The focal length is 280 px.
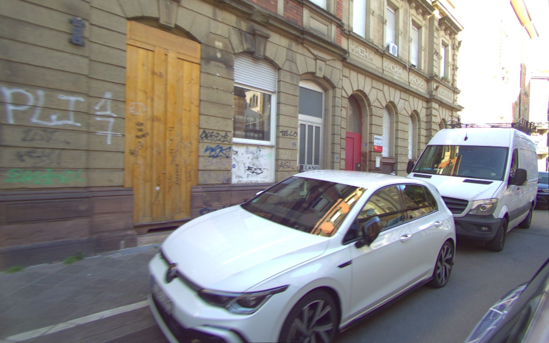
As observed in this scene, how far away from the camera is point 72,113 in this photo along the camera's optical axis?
4.14 meters

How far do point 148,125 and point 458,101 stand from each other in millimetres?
16204

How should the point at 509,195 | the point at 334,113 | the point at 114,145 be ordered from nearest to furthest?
the point at 114,145 < the point at 509,195 < the point at 334,113

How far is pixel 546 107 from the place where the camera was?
39.9 metres

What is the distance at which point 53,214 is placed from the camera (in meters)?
3.95

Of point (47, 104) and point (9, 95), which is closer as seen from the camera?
point (9, 95)

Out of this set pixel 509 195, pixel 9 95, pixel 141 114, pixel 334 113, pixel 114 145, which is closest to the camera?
pixel 9 95

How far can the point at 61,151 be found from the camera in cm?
406

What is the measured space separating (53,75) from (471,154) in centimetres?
884

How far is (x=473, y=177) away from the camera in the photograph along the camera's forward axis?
19.0 ft

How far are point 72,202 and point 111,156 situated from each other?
2.84 feet

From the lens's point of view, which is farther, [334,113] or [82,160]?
[334,113]

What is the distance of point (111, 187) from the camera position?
180 inches

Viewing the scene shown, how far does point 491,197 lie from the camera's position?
17.3ft

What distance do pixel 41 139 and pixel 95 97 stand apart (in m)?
0.96

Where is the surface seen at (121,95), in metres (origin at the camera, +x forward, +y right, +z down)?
(4.66, -2.46, -1.15)

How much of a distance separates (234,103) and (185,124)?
173 centimetres

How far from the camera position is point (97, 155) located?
4450mm

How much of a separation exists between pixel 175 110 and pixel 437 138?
6.29 metres

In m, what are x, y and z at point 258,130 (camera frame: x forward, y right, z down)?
(7.33, -0.32, -0.94)

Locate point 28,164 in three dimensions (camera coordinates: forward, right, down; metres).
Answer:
(3.83, -3.27, -0.04)

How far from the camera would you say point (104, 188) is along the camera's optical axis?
4.52 m

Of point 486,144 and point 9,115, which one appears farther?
point 486,144
